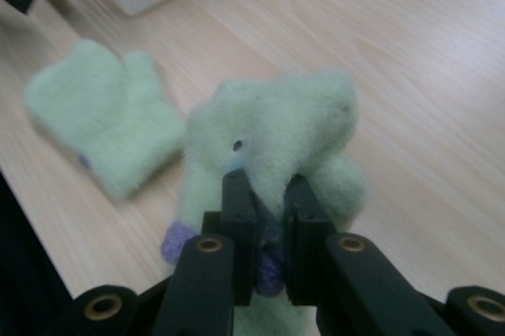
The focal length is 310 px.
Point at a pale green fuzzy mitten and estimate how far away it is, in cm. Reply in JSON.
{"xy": [97, 104], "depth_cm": 19.4}
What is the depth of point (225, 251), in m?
0.067
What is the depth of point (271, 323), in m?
0.091
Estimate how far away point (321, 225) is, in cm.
7.4
